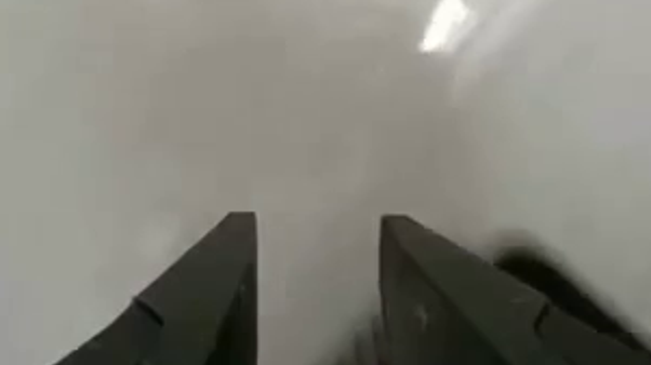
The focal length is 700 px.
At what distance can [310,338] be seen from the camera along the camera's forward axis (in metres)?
0.21

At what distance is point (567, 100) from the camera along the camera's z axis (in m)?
0.20

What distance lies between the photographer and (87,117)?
184 millimetres

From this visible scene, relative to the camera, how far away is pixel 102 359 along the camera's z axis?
6.3 cm

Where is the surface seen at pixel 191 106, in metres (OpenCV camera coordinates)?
(-0.036, -0.020, 0.186)

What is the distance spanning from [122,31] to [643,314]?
0.17 meters

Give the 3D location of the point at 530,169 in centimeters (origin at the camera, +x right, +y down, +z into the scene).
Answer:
(5.6, -0.4, 20.1)

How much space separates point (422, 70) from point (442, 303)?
0.387 ft

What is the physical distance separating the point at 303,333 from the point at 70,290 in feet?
0.22

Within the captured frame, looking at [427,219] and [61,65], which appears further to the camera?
[427,219]

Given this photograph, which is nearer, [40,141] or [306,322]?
[40,141]

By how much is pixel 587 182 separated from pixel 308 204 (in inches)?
3.08

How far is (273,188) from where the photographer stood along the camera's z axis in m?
0.19

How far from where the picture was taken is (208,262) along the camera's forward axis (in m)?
0.09

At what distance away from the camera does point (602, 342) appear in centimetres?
7.1

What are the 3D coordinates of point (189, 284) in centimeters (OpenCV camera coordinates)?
(-1.6, 1.2, 8.0)

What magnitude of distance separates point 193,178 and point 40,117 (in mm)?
45

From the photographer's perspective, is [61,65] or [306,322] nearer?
[61,65]

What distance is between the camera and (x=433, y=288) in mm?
84

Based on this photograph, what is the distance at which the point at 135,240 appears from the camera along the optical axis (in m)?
0.19

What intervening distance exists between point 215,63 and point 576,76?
3.85 inches
